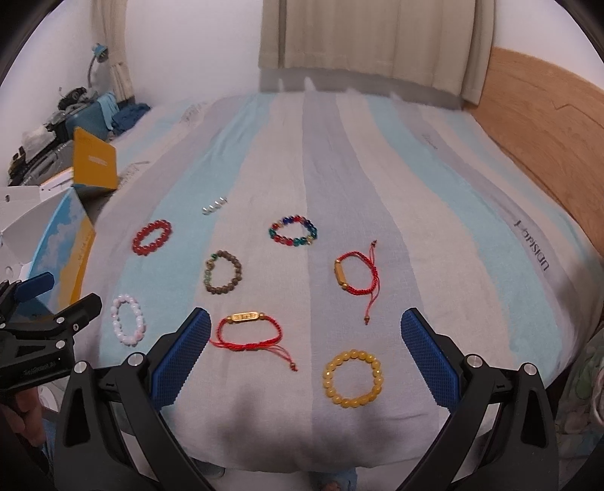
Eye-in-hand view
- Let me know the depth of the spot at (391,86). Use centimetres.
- 101.9 centimetres or so.
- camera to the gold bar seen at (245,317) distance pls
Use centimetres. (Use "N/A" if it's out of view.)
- About 24.6 centimetres from the camera.
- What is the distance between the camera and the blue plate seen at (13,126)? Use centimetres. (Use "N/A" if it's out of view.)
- N/A
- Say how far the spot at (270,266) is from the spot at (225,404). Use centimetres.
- About 18.0 centimetres, straight-line.
